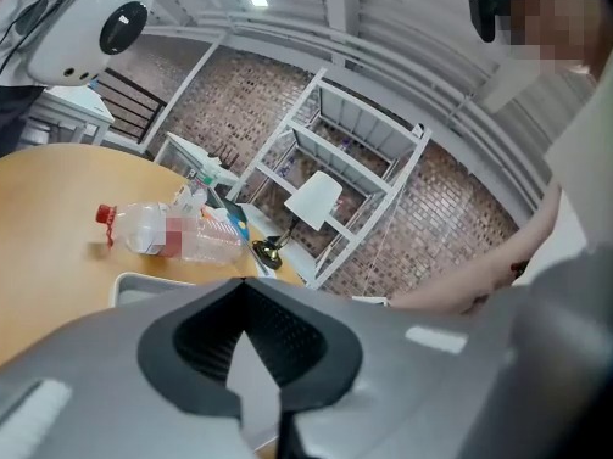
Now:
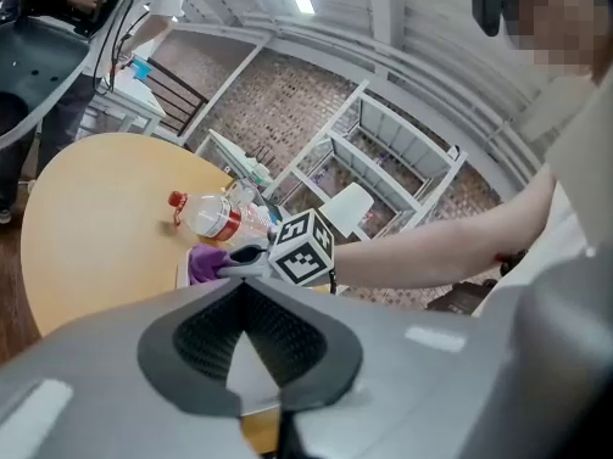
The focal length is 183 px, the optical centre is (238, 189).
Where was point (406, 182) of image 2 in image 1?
[372, 165]
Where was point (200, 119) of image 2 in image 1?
[159, 124]
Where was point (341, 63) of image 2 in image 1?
[298, 55]
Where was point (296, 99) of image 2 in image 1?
[256, 94]
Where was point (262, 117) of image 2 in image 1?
[223, 115]
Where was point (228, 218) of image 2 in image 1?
[168, 230]
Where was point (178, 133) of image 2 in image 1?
[138, 140]
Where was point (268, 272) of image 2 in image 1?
hidden
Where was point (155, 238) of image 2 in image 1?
[82, 263]
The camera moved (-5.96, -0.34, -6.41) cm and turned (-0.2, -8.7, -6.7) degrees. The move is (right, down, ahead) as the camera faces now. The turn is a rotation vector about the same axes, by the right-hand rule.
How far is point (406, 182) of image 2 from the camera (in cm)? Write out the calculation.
In image 1: (372, 165)
Lens distortion: too large to triangulate
Depth by eye ≈ 141.9 cm
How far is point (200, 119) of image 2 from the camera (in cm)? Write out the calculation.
In image 1: (159, 124)
Lens distortion: small
Corrected for the turn = (159, 124) rotated by (0.2, 8.7, 6.7) degrees = (198, 120)
Shift in x = 198 - 200 = -2 px, too small to triangulate
Depth by eye ≈ 304.4 cm
